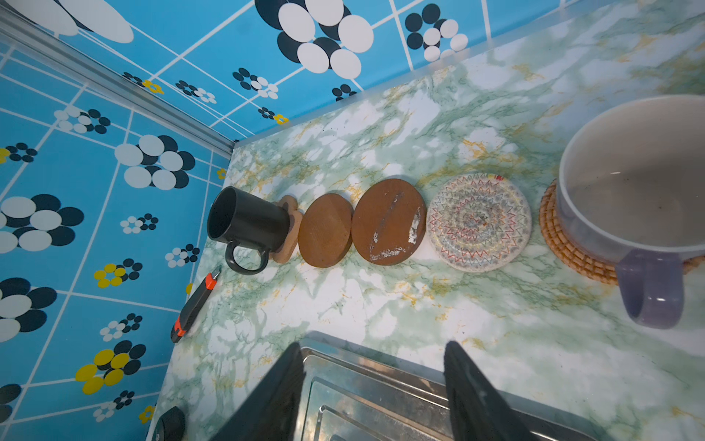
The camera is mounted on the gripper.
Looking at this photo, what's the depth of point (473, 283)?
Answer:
0.254 m
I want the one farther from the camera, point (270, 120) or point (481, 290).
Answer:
point (270, 120)
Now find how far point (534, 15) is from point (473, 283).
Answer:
0.335 m
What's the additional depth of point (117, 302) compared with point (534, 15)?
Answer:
0.210 m
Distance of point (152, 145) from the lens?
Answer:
0.594 m
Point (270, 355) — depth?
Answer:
0.376 m
